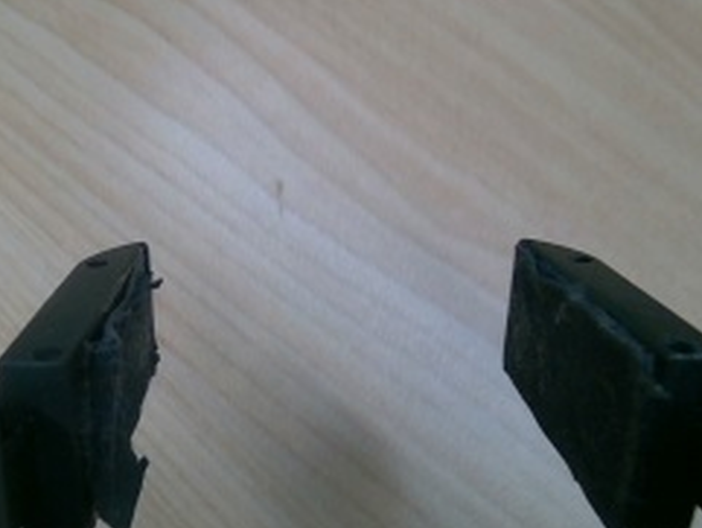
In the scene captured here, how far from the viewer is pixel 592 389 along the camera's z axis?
3.17 inches

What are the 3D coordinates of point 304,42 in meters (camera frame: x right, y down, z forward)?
(-0.014, -0.064, 0.180)

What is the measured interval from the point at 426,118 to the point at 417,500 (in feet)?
0.32

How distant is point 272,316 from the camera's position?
146 millimetres

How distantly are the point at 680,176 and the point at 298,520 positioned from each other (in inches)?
5.41

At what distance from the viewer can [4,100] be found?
0.509 ft

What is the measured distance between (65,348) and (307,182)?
102mm

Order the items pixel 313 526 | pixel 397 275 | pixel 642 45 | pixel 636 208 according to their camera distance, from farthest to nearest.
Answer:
pixel 642 45 > pixel 636 208 > pixel 397 275 > pixel 313 526

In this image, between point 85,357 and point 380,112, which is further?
point 380,112

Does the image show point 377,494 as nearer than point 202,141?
Yes

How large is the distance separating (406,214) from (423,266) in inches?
0.58

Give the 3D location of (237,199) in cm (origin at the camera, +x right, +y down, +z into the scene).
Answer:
(-2.9, -1.6, 15.6)

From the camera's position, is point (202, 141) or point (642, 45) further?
point (642, 45)

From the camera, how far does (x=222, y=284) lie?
0.482 ft

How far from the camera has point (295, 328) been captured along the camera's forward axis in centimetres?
14.6

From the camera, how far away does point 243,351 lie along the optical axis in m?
0.14

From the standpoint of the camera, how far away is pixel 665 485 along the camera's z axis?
0.244ft

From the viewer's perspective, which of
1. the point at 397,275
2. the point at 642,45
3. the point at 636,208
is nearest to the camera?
the point at 397,275

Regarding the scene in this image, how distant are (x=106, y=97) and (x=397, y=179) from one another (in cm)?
8.0

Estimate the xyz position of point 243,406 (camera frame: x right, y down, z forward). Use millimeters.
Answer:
(-24, 31, 137)

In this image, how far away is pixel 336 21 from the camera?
7.29 inches

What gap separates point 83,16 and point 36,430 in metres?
0.14

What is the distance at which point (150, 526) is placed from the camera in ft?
0.41
